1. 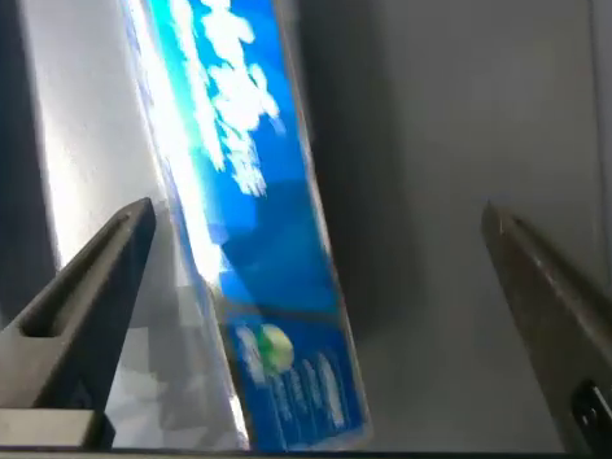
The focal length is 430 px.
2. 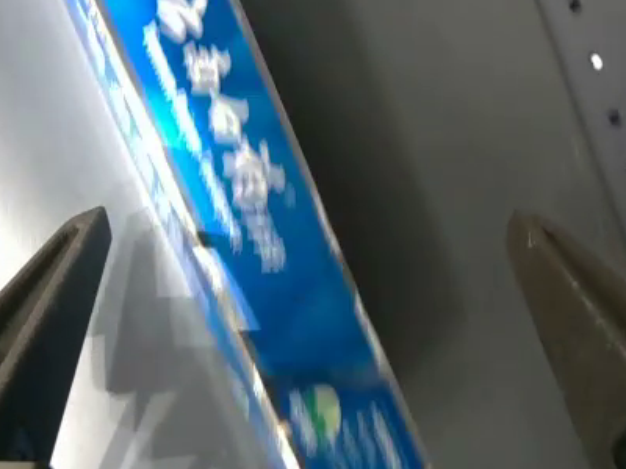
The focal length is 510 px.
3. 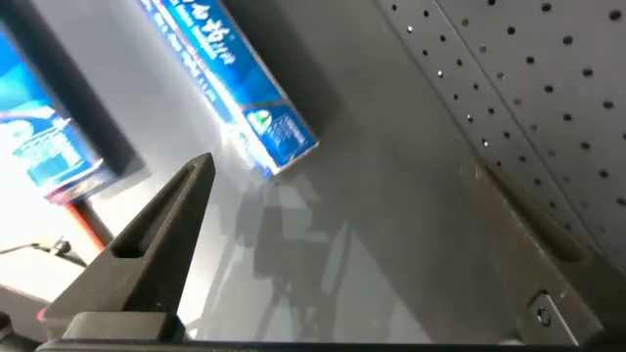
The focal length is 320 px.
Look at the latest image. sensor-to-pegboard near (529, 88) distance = 218 mm
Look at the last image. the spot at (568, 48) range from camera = 189 mm
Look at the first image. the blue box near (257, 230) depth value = 114 mm
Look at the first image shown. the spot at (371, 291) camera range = 179 mm
